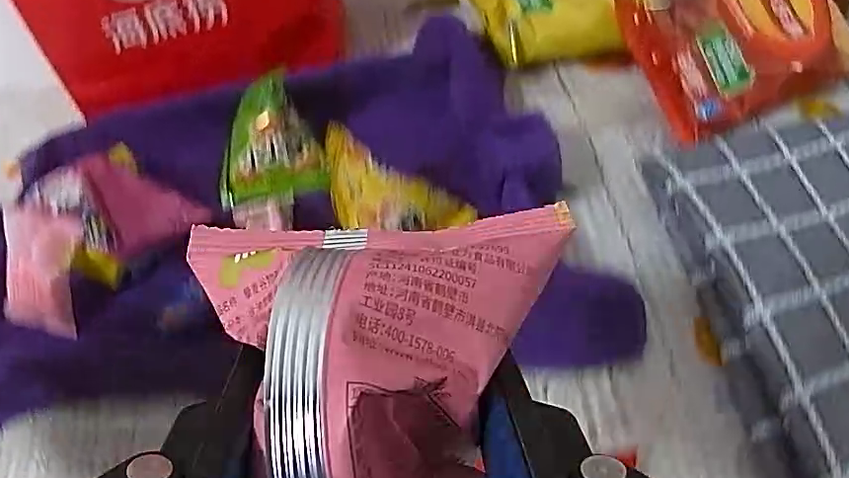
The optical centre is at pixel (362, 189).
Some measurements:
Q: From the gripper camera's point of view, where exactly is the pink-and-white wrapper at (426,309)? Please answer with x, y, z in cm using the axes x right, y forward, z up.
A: 0.8, 9.5, -1.7
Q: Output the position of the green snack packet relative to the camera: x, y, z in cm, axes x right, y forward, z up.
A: -6.2, 36.3, 2.8
